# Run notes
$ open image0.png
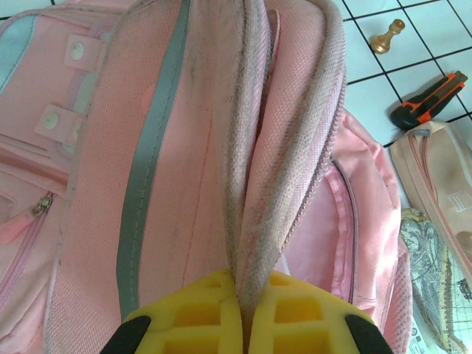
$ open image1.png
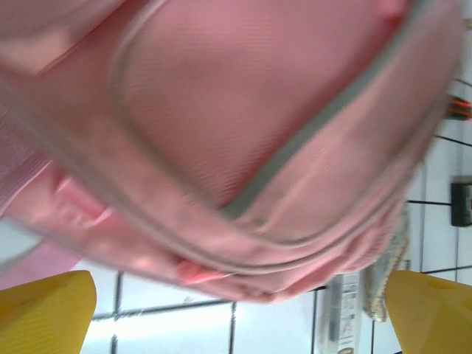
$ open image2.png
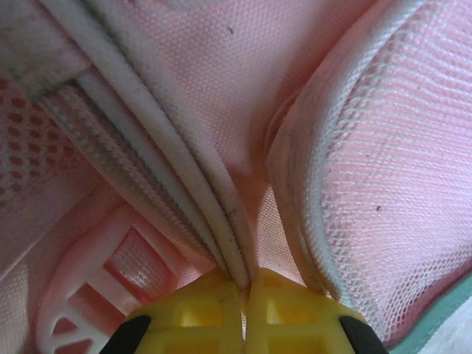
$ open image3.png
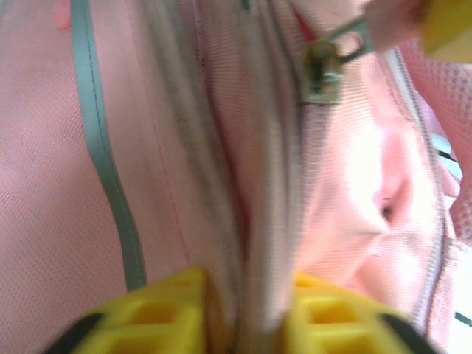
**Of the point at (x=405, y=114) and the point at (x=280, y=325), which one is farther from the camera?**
The point at (x=405, y=114) is the farther one.

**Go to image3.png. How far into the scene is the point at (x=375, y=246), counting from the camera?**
Around 9.0 centimetres.

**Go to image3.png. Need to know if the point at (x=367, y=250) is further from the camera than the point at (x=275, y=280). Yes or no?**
yes

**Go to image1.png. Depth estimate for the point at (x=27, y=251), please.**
18.7 centimetres from the camera.

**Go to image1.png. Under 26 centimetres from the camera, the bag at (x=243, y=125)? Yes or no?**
yes

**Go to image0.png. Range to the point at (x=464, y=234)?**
34.0 centimetres, roughly.

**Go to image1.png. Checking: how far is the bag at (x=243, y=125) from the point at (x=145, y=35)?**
Roughly 5.8 centimetres in a straight line.

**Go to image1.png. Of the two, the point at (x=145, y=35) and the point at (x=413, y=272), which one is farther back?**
The point at (x=145, y=35) lies farther out.

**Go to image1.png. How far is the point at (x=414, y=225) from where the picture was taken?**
Maybe 39.8 centimetres.

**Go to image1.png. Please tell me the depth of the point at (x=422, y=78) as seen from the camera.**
Looks like 18.5 centimetres.

